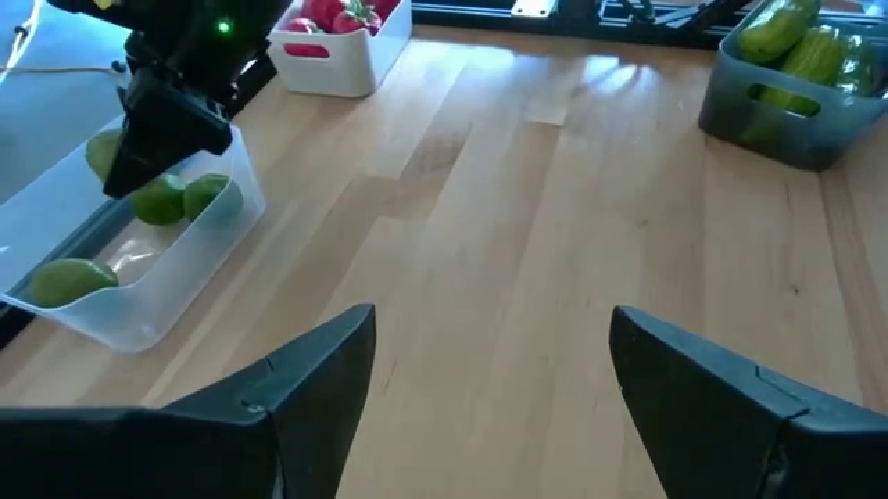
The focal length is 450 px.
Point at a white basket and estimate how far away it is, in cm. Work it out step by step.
Location: (347, 75)
Endpoints: (268, 52), (402, 47)
Apparent span = √((402 − 268)² + (52 − 47)²) = 134 px
Physical span ≈ 17.2 cm
Depth = focal length × physical span ÷ apparent span = 450 × 17.2 ÷ 134 = 57.8 cm
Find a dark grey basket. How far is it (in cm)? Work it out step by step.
Location: (802, 140)
Endpoints: (718, 53), (841, 152)
Apparent span = √((841 − 718)² + (152 − 53)²) = 158 px
Physical span ≈ 13.9 cm
Depth = focal length × physical span ÷ apparent span = 450 × 13.9 ÷ 158 = 39.6 cm
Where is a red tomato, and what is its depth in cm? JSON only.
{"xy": [300, 25], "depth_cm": 53.1}
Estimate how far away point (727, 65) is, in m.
0.410
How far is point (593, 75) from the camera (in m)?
0.547
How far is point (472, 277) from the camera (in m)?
0.377
